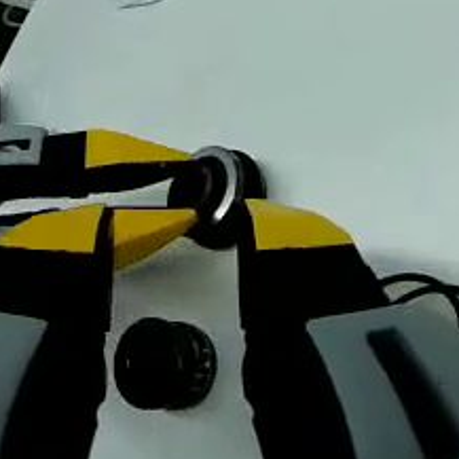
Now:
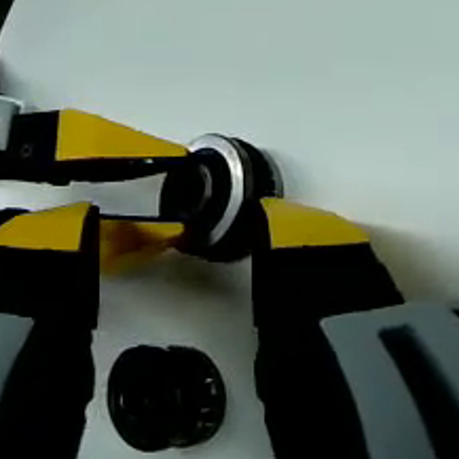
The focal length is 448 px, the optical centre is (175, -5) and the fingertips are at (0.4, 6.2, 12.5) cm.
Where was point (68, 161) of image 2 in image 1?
[96, 168]
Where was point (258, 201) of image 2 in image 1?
[245, 203]
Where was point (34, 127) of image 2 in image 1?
[63, 145]
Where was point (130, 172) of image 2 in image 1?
[143, 181]
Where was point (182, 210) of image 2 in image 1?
[187, 202]
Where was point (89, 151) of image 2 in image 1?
[114, 158]
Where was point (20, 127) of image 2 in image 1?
[50, 146]
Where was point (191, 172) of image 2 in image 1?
[195, 174]
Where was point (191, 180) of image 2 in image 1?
[194, 181]
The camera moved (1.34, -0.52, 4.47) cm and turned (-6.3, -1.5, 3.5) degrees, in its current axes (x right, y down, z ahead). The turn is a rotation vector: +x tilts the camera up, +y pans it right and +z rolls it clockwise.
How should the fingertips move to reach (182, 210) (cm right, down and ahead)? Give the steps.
Match in image 1: (187, 202)
Lens distortion: large, but it has little effect on this depth
Corrected for the turn = (187, 202) rotated by (6.3, 1.5, -3.5) degrees = (209, 144)
Disparity in y = 144 - 210 = -66 px
Pixels from centre = 144 - (-5) = 149 px
Depth = (focal length × move down - pixels from centre × move ahead) / disparity = (448 × (-0.52) - 149 × 4.47) / (-66) = (-232.96 - 666.03) / (-66) = -898.99 / (-66) = 13.6 cm
Right of the camera ≈ 0.2 cm
Down from the camera ≈ 7.1 cm
Offset = (right, down, depth) - fingertips = (0.2, 7.1, 13.6) - (0.4, 6.2, 12.5) = (-0.2, 0.9, 1.1) cm
Would the fingertips close on that exact spot? maybe
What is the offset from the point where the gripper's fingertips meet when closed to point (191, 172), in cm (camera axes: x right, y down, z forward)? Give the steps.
Match in image 1: (195, 174)
Lens distortion: large, but it has little effect on this depth
Corrected for the turn = (195, 174) rotated by (6.3, 1.5, -3.5) degrees = (215, 118)
Disparity in y = 118 - 172 = -54 px
Pixels from centre = 118 - (-5) = 123 px
Depth = (focal length × move down - pixels from centre × move ahead) / disparity = (448 × (-0.52) - 123 × 4.47) / (-54) = (-232.96 - 549.81) / (-54) = -782.77 / (-54) = 14.5 cm
Right of the camera ≈ 0.5 cm
Down from the camera ≈ 6.1 cm
Offset = (right, down, depth) - fingertips = (0.5, 6.1, 14.5) - (0.4, 6.2, 12.5) = (0.1, -0.1, 2.0) cm
Would the fingertips close on that exact spot? no
